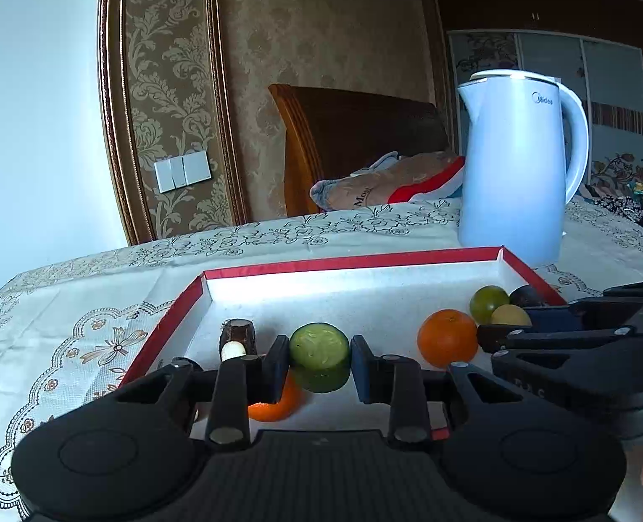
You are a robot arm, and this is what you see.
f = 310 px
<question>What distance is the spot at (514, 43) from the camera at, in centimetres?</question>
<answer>Roughly 225.9 centimetres</answer>
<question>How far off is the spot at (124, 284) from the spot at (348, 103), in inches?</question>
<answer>Roughly 51.4 inches</answer>
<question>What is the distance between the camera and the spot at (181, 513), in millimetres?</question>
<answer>Roughly 35 millimetres</answer>
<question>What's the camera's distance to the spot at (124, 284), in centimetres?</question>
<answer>Roughly 37.0 centimetres</answer>
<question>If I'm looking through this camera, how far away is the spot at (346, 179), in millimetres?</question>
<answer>Roughly 1173 millimetres</answer>
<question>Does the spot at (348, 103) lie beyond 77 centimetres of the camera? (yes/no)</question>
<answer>Yes</answer>
